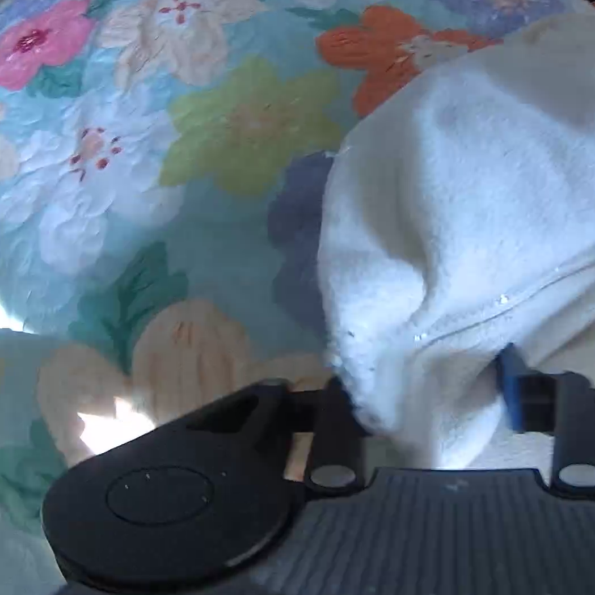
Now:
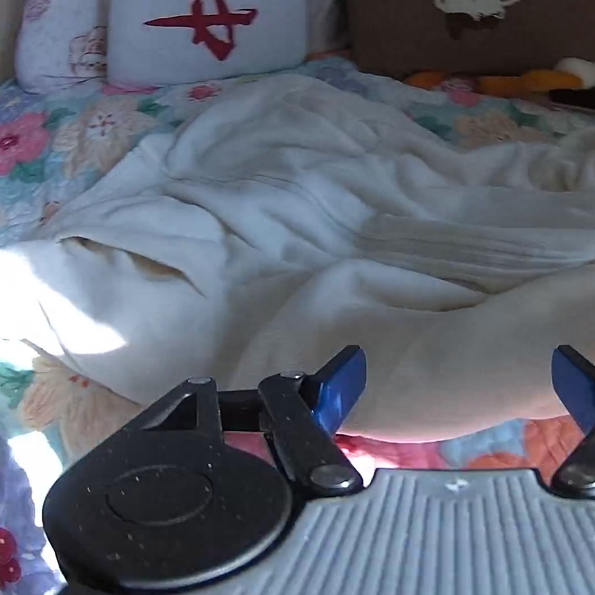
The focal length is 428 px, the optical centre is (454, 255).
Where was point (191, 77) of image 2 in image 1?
out of view
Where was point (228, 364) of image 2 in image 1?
hidden
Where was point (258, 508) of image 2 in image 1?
on the gripper
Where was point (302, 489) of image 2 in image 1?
on the gripper
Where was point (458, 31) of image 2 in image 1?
out of view
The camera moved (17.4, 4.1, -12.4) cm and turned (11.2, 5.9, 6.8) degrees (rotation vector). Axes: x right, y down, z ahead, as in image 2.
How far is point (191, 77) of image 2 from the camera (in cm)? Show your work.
Same point in image 1: out of view, so can't triangulate
Depth ≈ 50.7 cm
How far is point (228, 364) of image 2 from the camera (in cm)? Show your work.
Same point in image 1: hidden, so can't triangulate
Depth ≈ 21.8 cm
